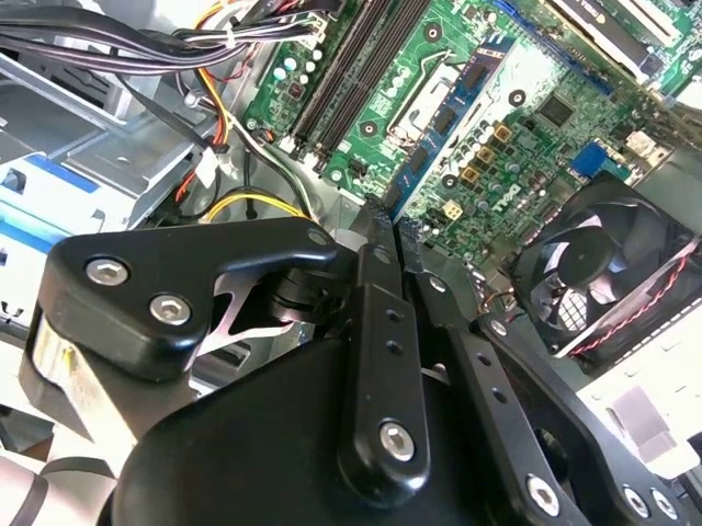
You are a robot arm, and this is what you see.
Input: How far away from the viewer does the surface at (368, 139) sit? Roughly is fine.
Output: 318 millimeters from the camera.
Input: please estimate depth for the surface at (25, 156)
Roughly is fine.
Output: The depth is 172 millimeters.
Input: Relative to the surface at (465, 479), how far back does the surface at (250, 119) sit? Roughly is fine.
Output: By about 241 millimeters.
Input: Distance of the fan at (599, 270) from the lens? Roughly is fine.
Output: Approximately 243 millimeters.
